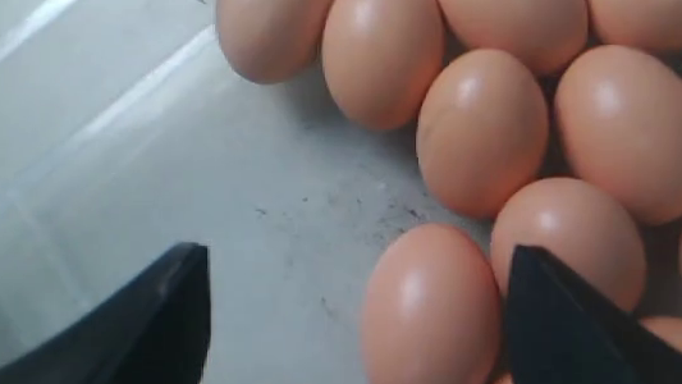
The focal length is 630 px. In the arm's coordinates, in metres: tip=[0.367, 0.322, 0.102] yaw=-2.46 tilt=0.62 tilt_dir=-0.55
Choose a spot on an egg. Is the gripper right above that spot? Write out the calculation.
Egg: at (431, 310)
Going straight down, the gripper lands at: (409, 282)
Gap right in the image ~ 0.006 m
Gap up in the image ~ -0.006 m
Image right, in the arm's axes = (cos(yaw), sin(yaw)) = (cos(-2.46), sin(-2.46)) = (-0.777, -0.630)
Image up, in the arm's axes = (-sin(yaw), cos(yaw)) = (0.630, -0.777)
Move = gap right * image right + gap up * image up = 0.006 * (-0.777, -0.630) + (-0.006) * (0.630, -0.777) = (-0.008, 0.001) m
Goal = tip + move = (0.367, 0.322) + (-0.008, 0.001) = (0.359, 0.323) m
Distance to move = sqrt((-0.008)**2 + 0.001**2) = 0.008 m
Lined up (within 0.02 m)? 0.008 < 0.02, so yes
